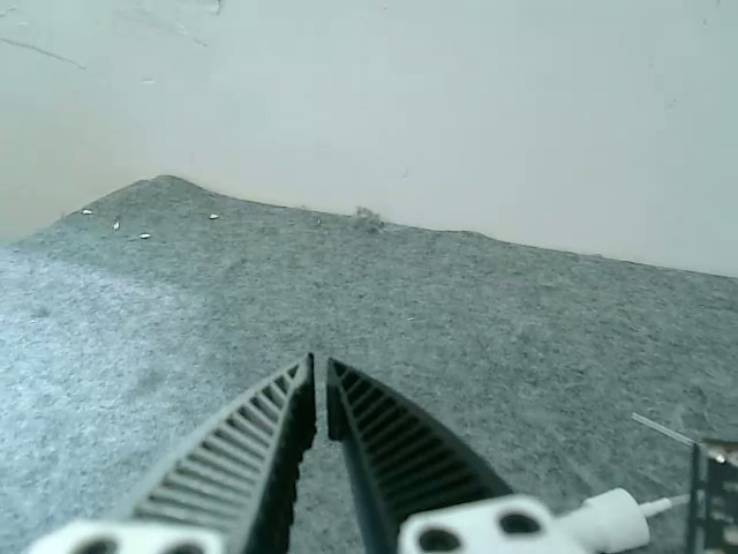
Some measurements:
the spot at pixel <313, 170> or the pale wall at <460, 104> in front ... the pale wall at <460, 104>
